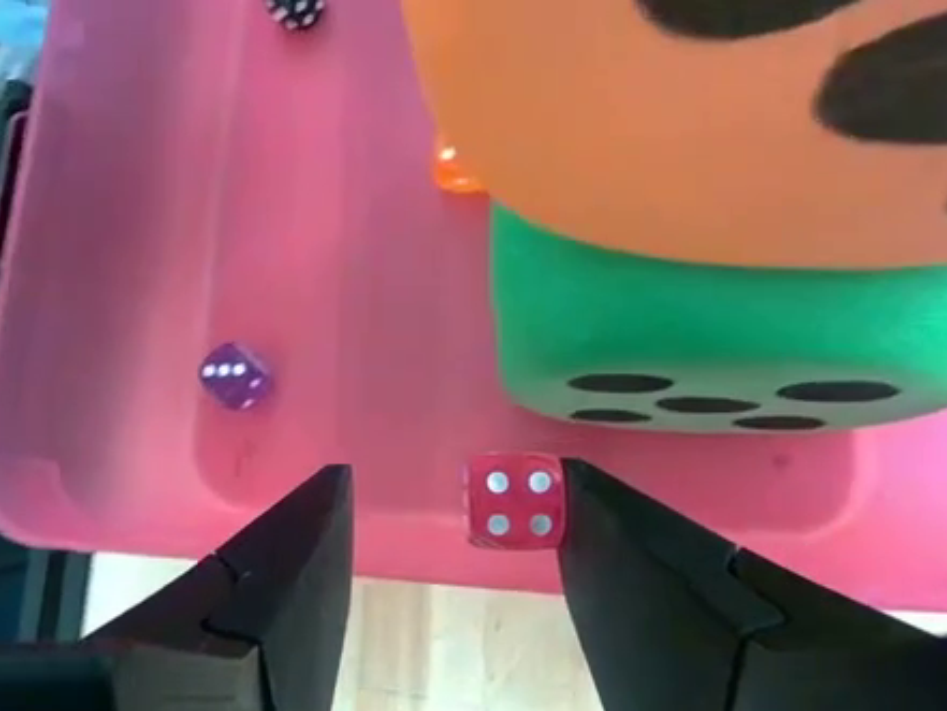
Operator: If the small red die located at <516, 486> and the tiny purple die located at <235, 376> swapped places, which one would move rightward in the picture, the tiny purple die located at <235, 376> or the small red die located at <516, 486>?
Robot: The tiny purple die.
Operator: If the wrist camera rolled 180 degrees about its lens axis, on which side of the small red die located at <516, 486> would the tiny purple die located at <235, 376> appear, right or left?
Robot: Right.
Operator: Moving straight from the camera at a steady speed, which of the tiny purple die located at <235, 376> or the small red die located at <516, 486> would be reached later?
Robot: The tiny purple die.
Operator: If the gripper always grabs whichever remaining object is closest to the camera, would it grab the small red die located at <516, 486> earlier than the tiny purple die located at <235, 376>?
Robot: Yes.
